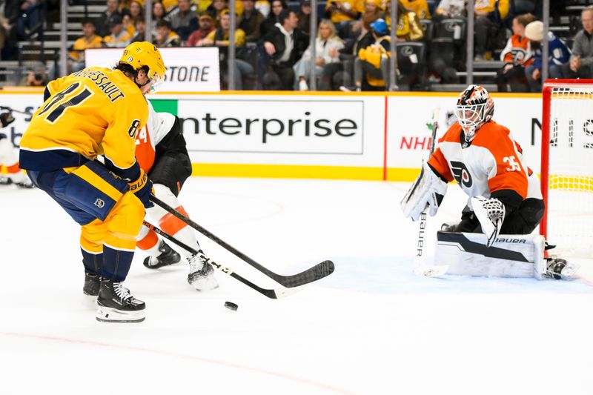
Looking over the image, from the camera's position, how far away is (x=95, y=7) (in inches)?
758

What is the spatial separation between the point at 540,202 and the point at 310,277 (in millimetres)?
1805

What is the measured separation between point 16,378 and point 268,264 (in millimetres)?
3652

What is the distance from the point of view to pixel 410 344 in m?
5.81

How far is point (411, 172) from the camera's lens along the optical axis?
51.8 ft

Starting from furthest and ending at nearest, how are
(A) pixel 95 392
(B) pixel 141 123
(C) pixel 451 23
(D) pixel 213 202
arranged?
(C) pixel 451 23 → (D) pixel 213 202 → (B) pixel 141 123 → (A) pixel 95 392

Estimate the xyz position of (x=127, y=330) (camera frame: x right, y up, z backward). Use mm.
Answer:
(-610, -480, -6102)

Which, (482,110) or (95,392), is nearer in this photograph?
(95,392)

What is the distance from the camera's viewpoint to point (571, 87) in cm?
891

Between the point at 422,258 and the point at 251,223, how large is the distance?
10.8ft

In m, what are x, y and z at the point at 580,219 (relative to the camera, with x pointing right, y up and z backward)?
(1.86, -0.15, -11.07)

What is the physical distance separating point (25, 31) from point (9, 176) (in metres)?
4.80

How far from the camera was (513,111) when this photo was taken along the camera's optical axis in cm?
1531

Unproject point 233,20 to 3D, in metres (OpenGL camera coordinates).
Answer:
(-0.63, 1.76, -16.83)

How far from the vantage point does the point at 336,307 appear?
6867mm

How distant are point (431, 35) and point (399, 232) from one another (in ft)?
18.9

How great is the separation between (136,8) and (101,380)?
13.2 meters

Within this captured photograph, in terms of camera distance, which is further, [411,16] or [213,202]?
[411,16]

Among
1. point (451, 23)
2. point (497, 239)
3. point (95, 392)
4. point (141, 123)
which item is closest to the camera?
point (95, 392)

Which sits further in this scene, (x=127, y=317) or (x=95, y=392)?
(x=127, y=317)

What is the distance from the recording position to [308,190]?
47.7 feet

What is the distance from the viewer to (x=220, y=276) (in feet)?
26.2

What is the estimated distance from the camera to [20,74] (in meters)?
18.3
